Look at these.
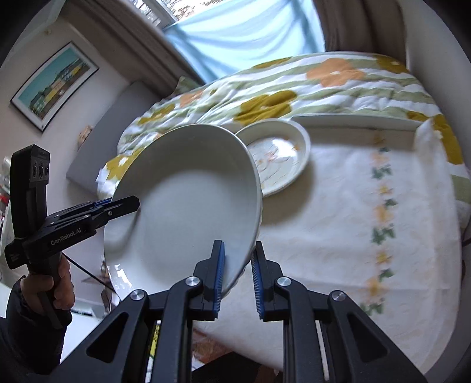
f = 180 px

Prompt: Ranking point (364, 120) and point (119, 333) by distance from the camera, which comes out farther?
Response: Point (364, 120)

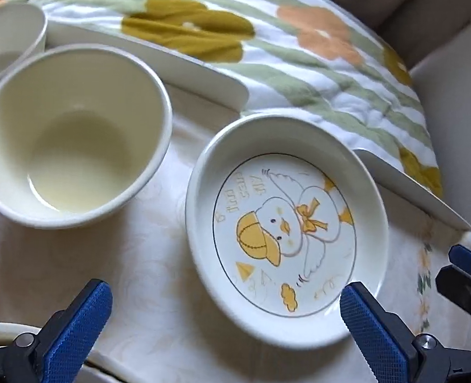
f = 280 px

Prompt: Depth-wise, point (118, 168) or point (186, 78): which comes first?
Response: Point (118, 168)

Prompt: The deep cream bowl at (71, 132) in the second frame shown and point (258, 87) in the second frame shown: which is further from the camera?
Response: Point (258, 87) in the second frame shown

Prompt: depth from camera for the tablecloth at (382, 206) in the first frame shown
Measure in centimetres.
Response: Approximately 17.3cm

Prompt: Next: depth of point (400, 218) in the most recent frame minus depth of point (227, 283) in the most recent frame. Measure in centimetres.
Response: Approximately 9.5cm

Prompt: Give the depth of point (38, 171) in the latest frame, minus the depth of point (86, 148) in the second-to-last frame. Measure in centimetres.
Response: -72.4cm

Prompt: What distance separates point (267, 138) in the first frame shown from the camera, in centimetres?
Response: Approximately 31.7cm

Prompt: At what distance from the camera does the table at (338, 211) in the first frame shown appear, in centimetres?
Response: Approximately 20.4cm

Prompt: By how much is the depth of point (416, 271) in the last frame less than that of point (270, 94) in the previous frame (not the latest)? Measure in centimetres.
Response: 42.1cm

